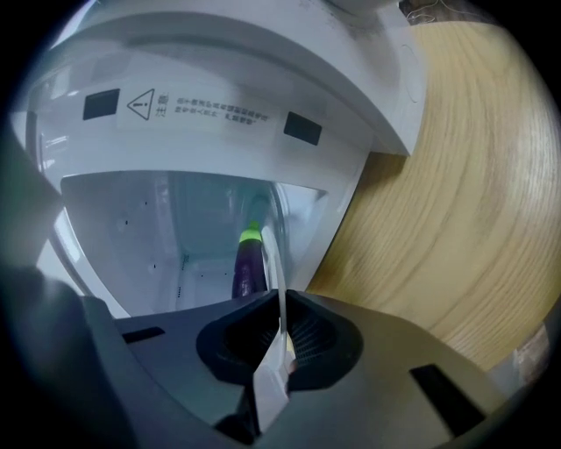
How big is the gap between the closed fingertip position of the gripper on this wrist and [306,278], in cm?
7.2

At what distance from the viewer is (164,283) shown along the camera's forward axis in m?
0.197

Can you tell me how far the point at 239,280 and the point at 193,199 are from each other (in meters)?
0.252

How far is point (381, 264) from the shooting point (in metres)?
0.102

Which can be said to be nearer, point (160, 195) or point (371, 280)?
point (371, 280)

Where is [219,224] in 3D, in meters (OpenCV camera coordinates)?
(-0.168, 0.000, 0.334)

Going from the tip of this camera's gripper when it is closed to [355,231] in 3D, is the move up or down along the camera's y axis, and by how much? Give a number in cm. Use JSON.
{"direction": "up", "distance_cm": 4.5}

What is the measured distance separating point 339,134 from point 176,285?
0.379 metres

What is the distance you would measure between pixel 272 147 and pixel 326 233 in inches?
3.75

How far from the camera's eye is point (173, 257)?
26.5cm

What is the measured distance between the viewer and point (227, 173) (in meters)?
0.064

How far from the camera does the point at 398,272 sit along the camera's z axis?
88 millimetres

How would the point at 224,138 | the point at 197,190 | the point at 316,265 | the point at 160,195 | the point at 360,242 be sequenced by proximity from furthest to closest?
1. the point at 197,190
2. the point at 160,195
3. the point at 316,265
4. the point at 360,242
5. the point at 224,138

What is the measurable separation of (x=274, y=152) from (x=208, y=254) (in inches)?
15.20

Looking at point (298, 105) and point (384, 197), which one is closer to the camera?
point (298, 105)

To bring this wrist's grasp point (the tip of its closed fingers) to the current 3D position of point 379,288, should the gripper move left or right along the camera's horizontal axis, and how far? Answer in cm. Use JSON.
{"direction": "right", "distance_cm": 9.9}

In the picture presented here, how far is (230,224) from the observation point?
1.139 feet

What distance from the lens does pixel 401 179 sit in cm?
8.5

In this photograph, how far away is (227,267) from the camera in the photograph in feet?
1.170

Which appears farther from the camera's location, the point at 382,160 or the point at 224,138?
the point at 382,160

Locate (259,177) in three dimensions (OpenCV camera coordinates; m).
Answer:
(-0.013, -0.026, 0.072)

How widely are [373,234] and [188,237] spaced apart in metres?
0.393

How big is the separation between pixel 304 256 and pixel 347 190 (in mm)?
82

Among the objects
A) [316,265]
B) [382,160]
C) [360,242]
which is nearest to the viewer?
[382,160]

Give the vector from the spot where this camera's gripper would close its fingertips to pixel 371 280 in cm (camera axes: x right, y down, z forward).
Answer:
(9.4, 0.2, 0.4)

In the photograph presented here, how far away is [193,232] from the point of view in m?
0.312

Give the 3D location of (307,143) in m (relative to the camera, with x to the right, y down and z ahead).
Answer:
(0.014, -0.047, 0.069)
